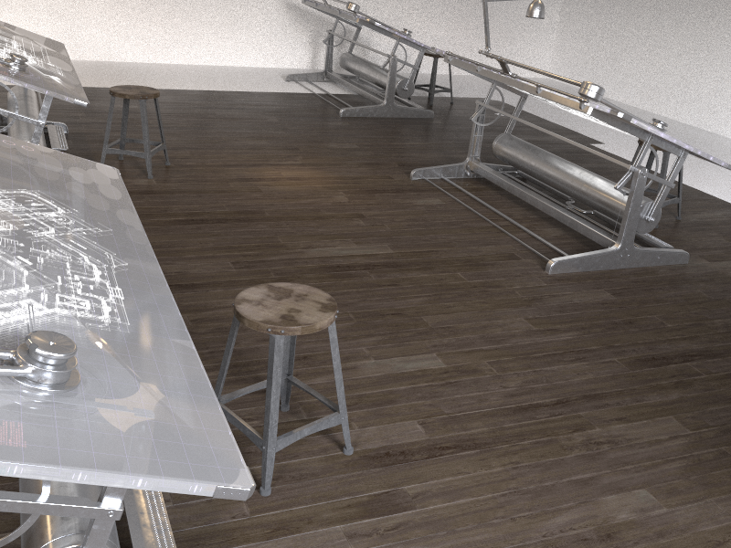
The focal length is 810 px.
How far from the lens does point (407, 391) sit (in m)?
3.05

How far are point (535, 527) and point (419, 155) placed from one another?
4.37 meters

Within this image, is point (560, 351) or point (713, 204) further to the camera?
point (713, 204)

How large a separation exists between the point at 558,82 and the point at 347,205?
22.7 ft

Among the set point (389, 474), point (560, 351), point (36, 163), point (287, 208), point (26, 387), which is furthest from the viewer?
point (287, 208)

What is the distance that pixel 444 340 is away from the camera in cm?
348

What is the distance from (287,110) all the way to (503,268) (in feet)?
12.7

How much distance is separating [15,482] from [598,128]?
23.4 ft

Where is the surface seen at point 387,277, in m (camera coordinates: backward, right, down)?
(-4.06, 0.11, 0.02)

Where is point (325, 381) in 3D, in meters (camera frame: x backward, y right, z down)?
(-3.07, -0.15, 0.40)

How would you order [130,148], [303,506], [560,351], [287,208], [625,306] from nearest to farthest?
1. [303,506]
2. [560,351]
3. [625,306]
4. [287,208]
5. [130,148]

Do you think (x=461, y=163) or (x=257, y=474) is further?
(x=461, y=163)

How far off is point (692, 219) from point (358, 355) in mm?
3284

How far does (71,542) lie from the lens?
1.67 m

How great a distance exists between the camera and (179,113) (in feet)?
22.8

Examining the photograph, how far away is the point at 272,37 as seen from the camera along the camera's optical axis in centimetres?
964

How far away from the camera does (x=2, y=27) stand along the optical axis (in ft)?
17.8

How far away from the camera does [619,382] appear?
129 inches

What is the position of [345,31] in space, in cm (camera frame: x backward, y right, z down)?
(-995, -24, -300)

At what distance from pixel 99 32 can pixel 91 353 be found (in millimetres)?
8082

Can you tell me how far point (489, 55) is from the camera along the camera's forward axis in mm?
4671

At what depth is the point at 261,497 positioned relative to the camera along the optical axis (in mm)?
2415

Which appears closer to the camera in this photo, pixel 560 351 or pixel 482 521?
pixel 482 521
